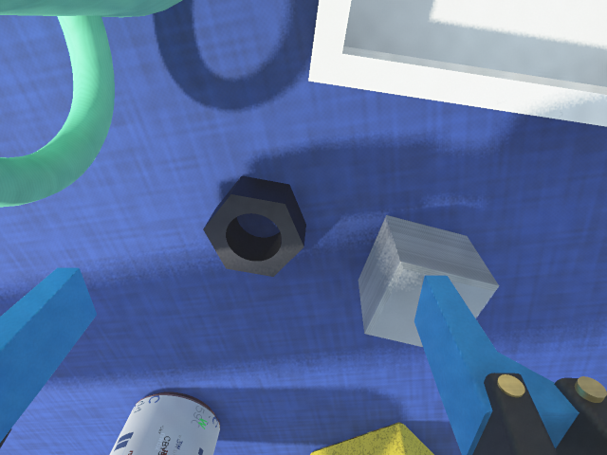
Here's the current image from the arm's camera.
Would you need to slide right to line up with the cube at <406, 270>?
yes
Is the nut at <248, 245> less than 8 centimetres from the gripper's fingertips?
yes
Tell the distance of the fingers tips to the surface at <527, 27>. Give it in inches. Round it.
4 inches
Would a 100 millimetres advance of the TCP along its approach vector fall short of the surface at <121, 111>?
no
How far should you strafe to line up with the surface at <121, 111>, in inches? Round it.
2 inches left
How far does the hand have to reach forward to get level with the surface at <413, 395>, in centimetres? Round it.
4 centimetres
